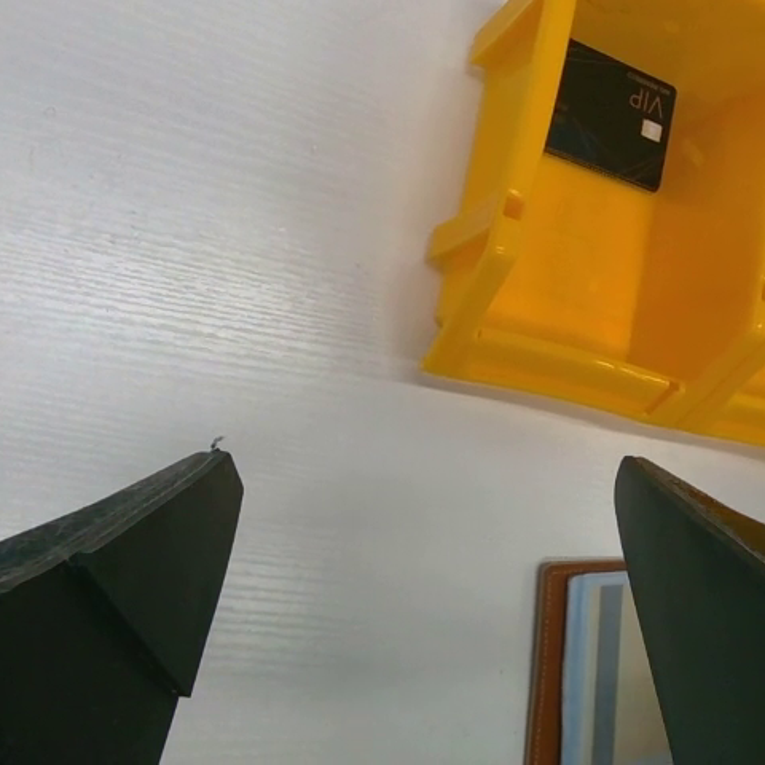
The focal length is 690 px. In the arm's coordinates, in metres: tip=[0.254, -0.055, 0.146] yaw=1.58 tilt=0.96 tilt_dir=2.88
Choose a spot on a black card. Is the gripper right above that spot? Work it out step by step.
Black card: pixel (617, 104)
Going straight down, the gripper lands at: (315, 437)
Error right in the picture: about 0.138 m
Error up in the picture: about 0.154 m
Picture right, in the arm's axes = (cos(yaw), sin(yaw)) = (cos(1.58), sin(1.58)) = (-0.009, 1.000)
Picture up, in the arm's axes = (-sin(yaw), cos(yaw)) = (-1.000, -0.009)
Move = error right * picture right + error up * picture up = 0.138 * (-0.009, 1.000) + 0.154 * (-1.000, -0.009) = (-0.155, 0.137) m
New position = tip + move = (0.254, -0.055) + (-0.155, 0.137) = (0.099, 0.082) m
Distance to move = sqrt((-0.155)^2 + 0.137^2) = 0.207 m
Lined up (within 0.02 m)? 0.207 >= 0.02, so no
